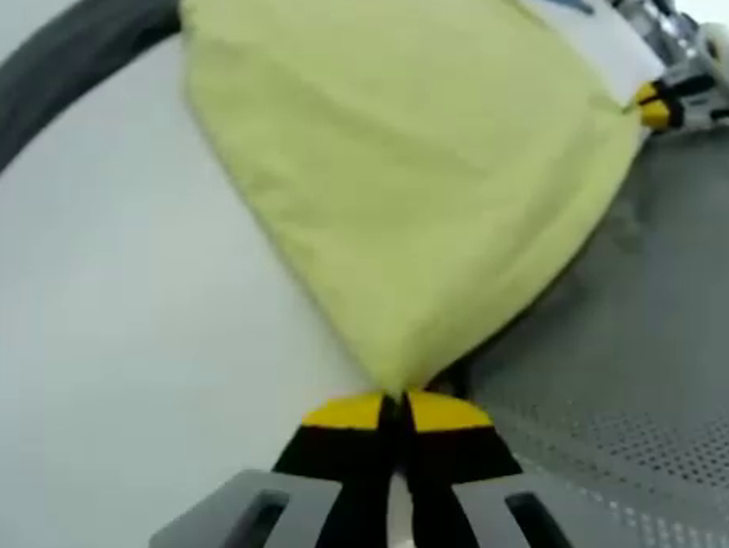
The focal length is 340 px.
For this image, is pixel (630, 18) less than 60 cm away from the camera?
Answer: No
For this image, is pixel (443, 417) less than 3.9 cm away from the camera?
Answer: No
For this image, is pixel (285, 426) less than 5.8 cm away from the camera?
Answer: No
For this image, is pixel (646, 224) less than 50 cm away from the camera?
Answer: Yes
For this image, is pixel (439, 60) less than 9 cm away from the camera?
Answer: No
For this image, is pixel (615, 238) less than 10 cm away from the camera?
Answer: No
